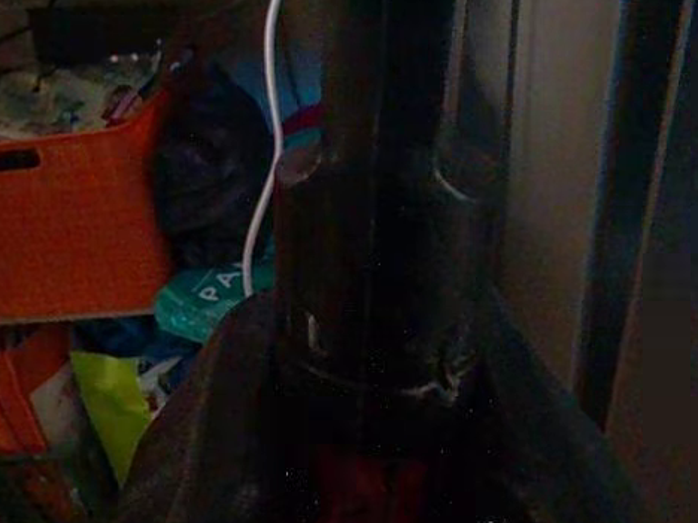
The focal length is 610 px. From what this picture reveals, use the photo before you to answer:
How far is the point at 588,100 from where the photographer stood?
14.57 inches

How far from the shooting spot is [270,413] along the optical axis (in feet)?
0.21

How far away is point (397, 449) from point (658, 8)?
0.30 m

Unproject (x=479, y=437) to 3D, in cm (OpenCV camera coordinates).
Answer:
(1.4, 1.9, 6.3)

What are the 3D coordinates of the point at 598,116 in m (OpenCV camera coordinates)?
(0.146, -0.085, 0.358)

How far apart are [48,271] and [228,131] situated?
236mm

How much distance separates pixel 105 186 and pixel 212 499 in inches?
21.27

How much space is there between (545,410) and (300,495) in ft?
0.10

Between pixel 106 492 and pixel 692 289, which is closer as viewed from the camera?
pixel 692 289

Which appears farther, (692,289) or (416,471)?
(692,289)

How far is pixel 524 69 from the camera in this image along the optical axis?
492 millimetres

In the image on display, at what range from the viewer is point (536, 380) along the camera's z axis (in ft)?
0.21

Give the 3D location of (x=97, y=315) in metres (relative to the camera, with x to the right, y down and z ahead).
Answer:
(-0.275, 0.059, 0.635)

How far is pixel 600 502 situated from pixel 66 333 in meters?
0.78

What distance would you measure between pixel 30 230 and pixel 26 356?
0.674 feet

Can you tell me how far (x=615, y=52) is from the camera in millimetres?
331

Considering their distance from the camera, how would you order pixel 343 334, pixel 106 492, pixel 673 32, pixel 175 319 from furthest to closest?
pixel 106 492 > pixel 175 319 > pixel 673 32 > pixel 343 334

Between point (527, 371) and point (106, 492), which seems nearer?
point (527, 371)

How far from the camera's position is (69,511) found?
0.80m

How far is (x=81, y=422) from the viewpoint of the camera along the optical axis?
0.78 m

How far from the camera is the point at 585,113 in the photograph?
37.7 centimetres

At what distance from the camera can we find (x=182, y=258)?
0.62 m

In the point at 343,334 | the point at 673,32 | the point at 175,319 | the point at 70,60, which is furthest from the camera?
the point at 70,60
